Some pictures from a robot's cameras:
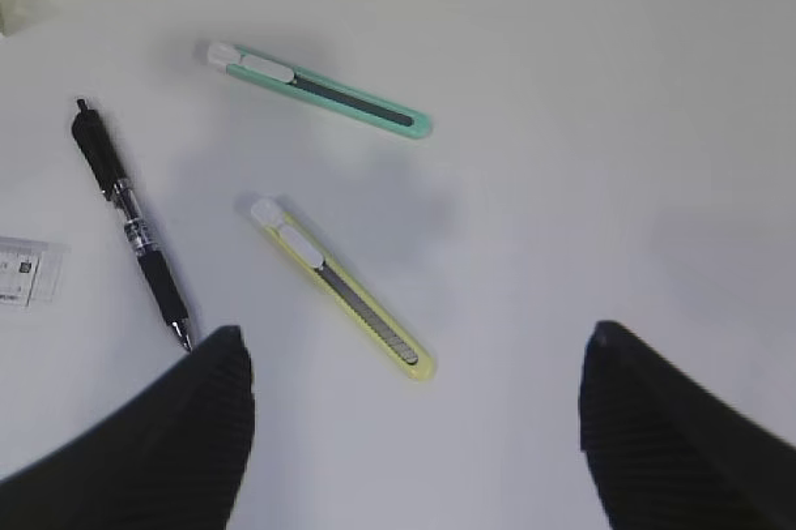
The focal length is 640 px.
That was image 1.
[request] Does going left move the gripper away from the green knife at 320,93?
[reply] No.
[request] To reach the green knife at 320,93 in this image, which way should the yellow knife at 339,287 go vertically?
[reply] Up.
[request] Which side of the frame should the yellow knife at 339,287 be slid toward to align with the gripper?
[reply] Right.
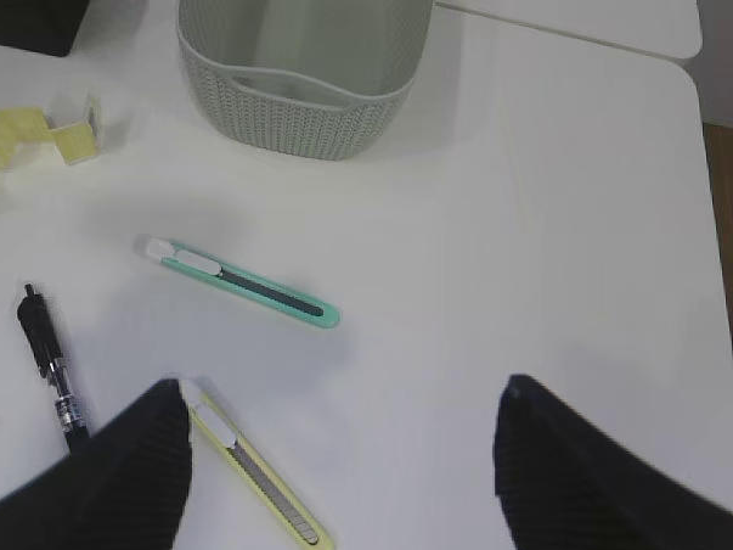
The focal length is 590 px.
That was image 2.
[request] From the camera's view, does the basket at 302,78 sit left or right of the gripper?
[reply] Left.
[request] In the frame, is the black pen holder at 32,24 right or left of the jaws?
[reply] Left.
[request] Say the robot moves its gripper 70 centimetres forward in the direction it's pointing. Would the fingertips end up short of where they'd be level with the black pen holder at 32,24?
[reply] No.
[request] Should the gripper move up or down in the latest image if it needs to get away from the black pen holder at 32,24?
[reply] Down.
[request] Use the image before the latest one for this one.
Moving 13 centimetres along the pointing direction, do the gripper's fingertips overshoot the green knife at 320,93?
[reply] No.
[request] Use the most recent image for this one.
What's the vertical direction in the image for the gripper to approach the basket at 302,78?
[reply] Up.
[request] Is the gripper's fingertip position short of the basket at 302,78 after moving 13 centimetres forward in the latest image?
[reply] Yes.
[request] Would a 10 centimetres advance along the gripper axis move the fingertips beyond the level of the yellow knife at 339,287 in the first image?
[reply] No.
